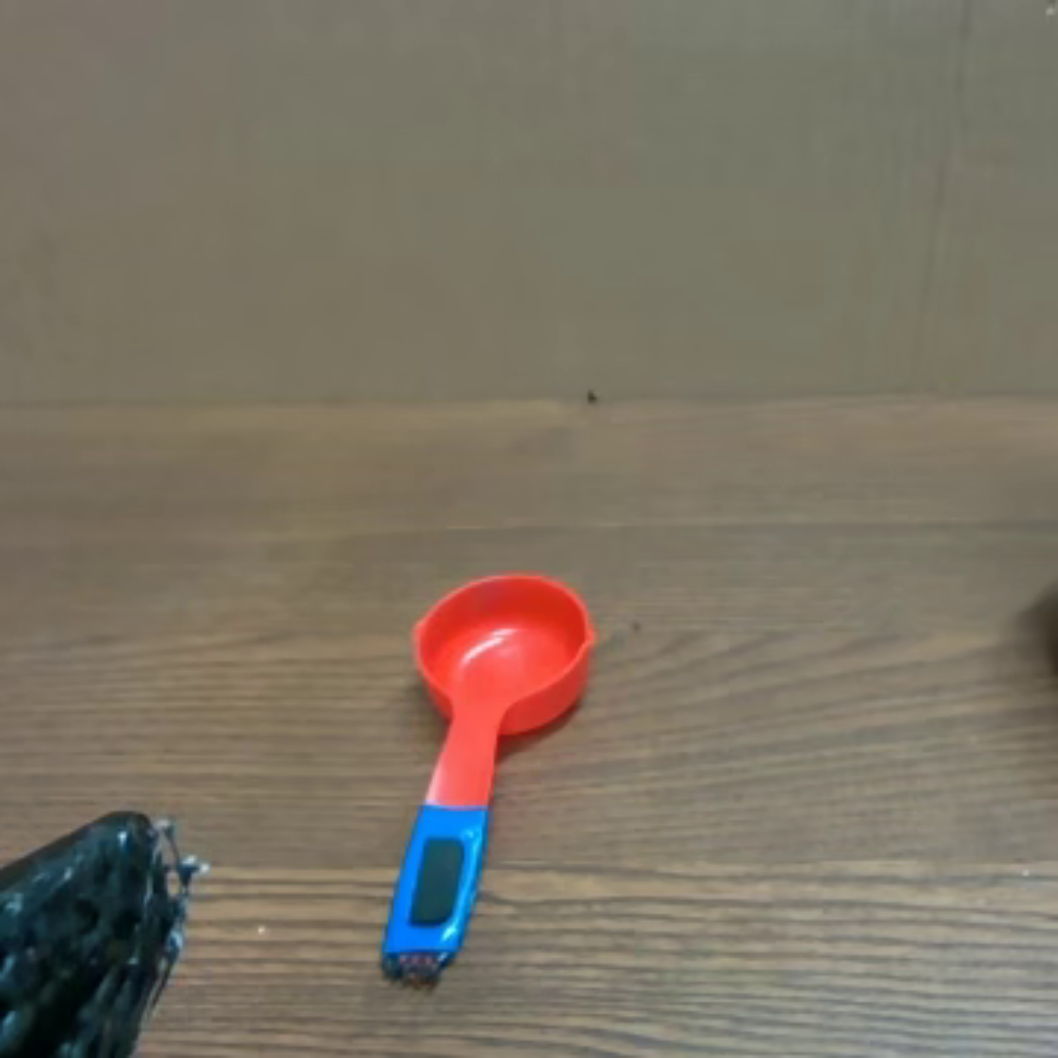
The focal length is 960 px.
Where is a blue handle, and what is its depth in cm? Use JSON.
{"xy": [436, 891], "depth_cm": 27.4}
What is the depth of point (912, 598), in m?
0.417
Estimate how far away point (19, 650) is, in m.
0.395
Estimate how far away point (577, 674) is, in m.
0.342
